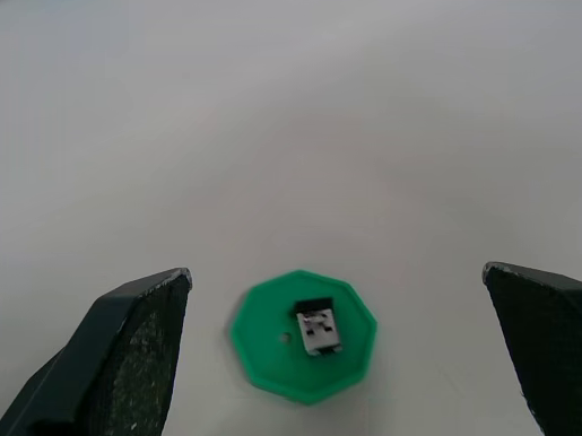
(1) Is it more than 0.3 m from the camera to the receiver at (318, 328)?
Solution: no
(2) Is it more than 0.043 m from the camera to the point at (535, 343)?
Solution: yes
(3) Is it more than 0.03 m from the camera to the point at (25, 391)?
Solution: yes
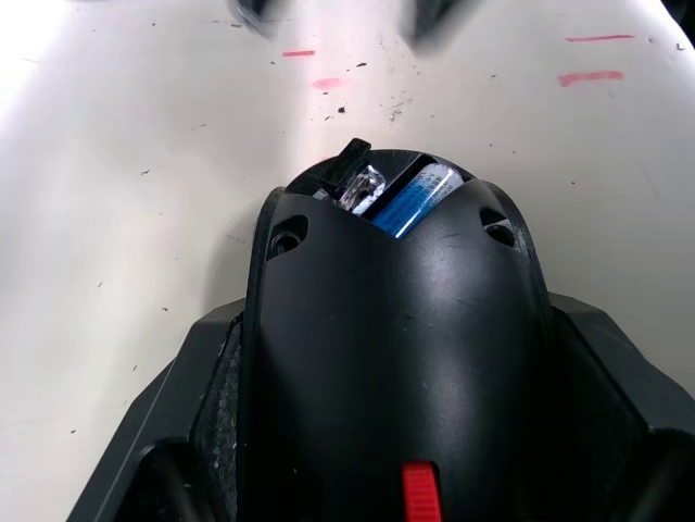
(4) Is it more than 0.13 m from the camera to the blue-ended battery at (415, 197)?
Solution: no
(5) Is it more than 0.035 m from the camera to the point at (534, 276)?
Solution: yes
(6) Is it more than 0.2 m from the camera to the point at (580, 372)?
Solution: no
